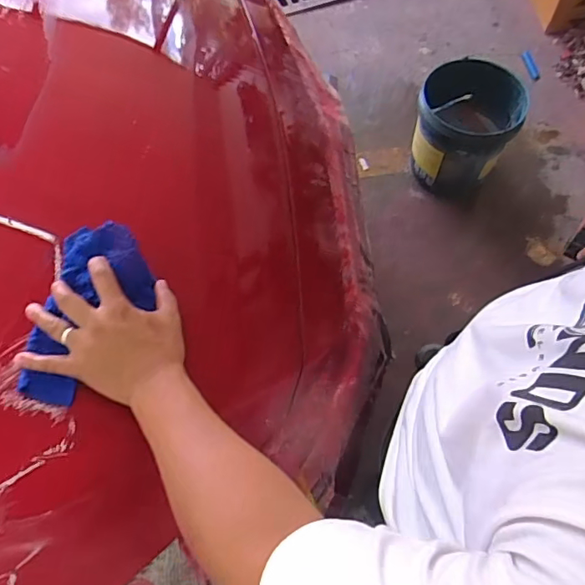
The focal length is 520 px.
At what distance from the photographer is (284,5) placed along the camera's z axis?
85.89 inches

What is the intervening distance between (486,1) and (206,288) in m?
1.84

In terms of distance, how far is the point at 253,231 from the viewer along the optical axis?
1.69 m

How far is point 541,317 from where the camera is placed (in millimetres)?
394

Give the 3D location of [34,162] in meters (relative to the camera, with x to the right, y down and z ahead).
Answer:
(-0.724, -0.365, 1.449)

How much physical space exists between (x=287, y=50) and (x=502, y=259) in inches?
41.45

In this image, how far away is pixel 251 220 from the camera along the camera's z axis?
1.66 metres

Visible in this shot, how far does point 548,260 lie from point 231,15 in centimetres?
124.6

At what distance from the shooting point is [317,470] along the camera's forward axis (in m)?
0.68

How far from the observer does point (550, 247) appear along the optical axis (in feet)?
5.68

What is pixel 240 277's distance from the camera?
1727 mm

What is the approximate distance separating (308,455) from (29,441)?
1.043ft

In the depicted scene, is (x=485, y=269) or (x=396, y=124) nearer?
(x=485, y=269)

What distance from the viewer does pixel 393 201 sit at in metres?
1.73

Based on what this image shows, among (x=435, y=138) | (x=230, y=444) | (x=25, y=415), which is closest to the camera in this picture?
(x=230, y=444)

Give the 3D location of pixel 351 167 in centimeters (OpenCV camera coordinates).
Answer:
(11.5, -24.3, 100.5)

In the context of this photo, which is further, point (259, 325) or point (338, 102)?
point (259, 325)

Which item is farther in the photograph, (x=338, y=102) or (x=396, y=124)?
(x=396, y=124)

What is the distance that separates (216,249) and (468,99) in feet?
3.06

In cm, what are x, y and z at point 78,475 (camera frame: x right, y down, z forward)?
(-22.1, 18.9, 53.3)

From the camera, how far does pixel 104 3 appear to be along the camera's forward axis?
169.4 cm

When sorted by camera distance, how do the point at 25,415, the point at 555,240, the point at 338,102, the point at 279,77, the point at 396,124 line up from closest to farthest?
1. the point at 25,415
2. the point at 279,77
3. the point at 338,102
4. the point at 555,240
5. the point at 396,124

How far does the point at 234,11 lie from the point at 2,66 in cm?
83.4
